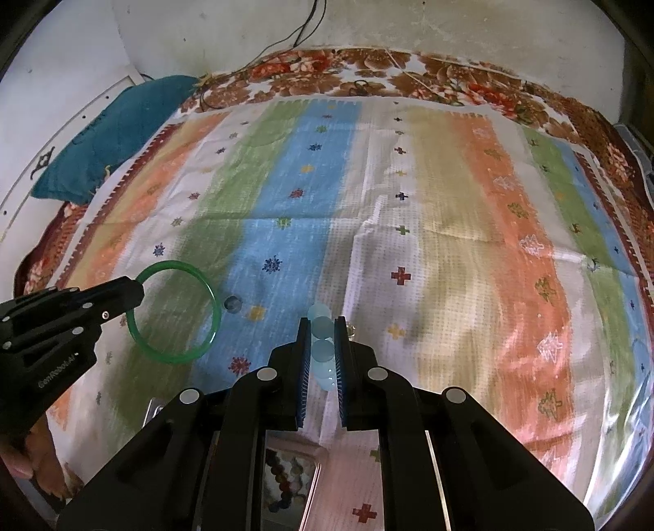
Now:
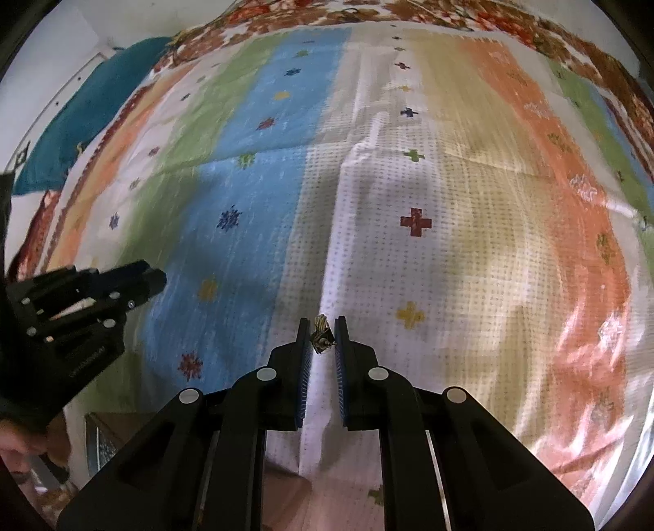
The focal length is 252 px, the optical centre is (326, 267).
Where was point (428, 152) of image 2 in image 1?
[412, 228]
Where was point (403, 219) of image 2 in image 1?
[393, 274]
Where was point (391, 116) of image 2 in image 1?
[389, 198]
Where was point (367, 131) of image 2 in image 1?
[371, 211]
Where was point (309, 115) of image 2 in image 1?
[330, 192]
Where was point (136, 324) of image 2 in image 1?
[188, 336]
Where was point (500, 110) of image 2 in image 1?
[471, 189]
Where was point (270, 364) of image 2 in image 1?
on the gripper
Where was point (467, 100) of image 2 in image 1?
[446, 183]
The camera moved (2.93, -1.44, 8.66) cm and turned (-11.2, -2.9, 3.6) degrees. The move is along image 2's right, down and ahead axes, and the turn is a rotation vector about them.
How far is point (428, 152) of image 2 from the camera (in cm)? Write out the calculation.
In image 1: (412, 228)
Lens distortion: too large to triangulate
Depth ≈ 16.6 cm
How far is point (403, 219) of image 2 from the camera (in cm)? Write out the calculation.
In image 1: (393, 274)
Lens distortion: small
Without the rotation = (393, 274) rotated by (11.2, 2.9, -3.6) degrees = (407, 219)
Parallax in x = 407 - 403 = 4 px, too small to triangulate
Depth ≈ 15.3 cm
